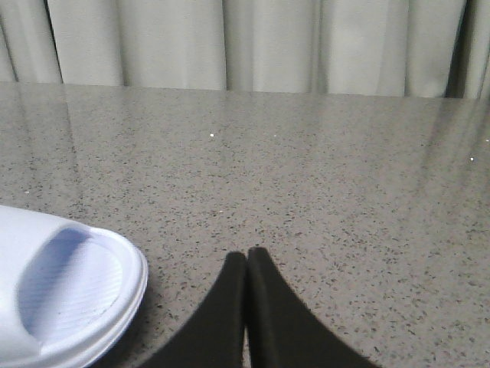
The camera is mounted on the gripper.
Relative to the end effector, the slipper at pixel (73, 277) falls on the left.
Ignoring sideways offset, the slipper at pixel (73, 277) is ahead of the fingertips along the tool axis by 7.2 cm.
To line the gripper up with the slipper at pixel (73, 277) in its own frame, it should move 9.2 cm left and 5.0 cm down.
